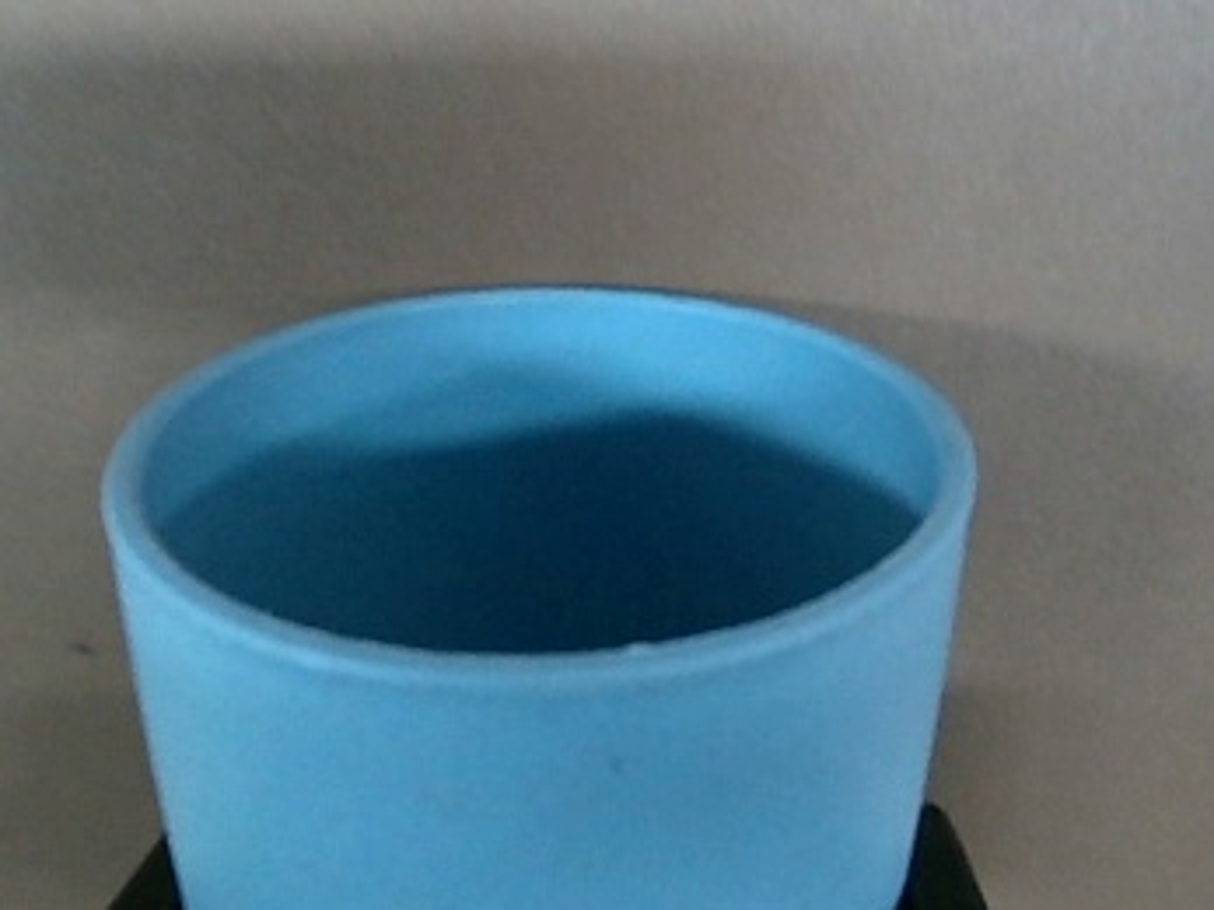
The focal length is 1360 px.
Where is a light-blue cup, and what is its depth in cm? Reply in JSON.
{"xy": [540, 600], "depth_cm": 15.9}
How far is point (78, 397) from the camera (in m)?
0.161
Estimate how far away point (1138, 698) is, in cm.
16.4
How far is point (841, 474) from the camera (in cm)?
14.1
